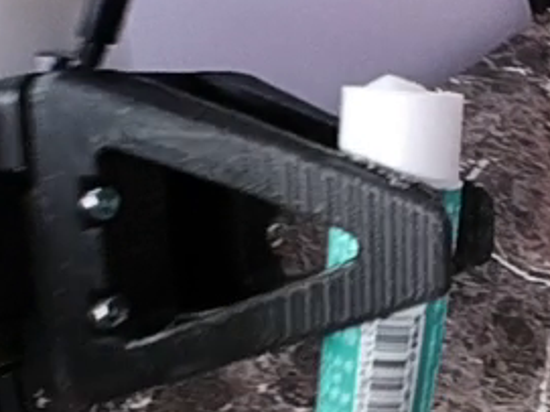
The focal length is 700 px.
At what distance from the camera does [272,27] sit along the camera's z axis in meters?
0.65

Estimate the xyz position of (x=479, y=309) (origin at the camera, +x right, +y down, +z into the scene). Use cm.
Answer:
(15.4, 7.6, 50.4)

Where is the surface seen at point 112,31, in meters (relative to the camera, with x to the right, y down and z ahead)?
(-0.039, -0.042, 0.162)

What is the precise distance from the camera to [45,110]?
4.80 inches

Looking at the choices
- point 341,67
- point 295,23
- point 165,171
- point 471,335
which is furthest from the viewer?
point 341,67

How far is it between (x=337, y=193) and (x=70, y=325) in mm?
58

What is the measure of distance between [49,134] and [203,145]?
3.0 cm

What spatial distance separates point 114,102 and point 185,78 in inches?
1.85

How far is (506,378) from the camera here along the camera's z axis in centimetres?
45.2

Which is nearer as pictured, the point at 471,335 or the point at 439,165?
the point at 439,165

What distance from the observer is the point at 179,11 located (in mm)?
602

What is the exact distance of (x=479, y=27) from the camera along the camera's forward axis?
29.86 inches

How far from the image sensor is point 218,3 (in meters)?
0.61

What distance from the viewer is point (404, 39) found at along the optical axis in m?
0.72

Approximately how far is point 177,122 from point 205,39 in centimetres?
52.6

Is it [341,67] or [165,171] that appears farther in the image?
[341,67]

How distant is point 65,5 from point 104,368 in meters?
0.09

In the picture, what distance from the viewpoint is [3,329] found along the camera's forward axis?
0.13 meters

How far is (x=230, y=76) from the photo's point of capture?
0.17 metres

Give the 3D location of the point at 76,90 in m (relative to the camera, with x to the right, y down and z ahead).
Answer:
(-0.035, -0.021, 0.120)

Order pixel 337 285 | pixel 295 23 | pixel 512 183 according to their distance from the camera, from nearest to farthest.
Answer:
pixel 337 285 → pixel 512 183 → pixel 295 23

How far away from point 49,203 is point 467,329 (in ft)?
1.39
